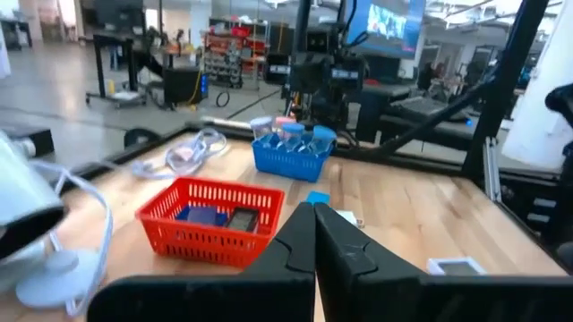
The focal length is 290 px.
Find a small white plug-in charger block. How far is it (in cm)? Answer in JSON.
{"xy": [462, 266], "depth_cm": 35.9}
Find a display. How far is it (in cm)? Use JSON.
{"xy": [389, 18], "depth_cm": 115.2}
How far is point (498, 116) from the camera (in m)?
0.642
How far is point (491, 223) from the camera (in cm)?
50.2
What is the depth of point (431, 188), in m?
0.616
